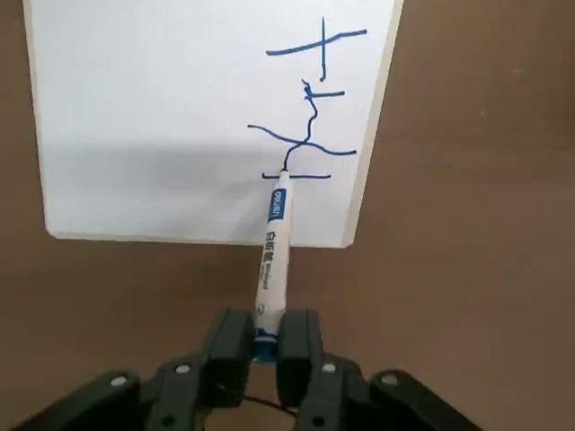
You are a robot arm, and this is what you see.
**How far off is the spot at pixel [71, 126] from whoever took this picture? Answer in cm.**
approximately 21 centimetres

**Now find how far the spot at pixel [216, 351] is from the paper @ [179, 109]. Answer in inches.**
approximately 7 inches

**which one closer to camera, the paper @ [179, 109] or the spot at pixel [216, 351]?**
the spot at pixel [216, 351]

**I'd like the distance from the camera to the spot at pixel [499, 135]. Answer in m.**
approximately 0.28 metres

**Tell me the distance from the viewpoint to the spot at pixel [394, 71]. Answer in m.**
approximately 0.25 metres

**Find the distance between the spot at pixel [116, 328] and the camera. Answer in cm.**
approximately 27 centimetres

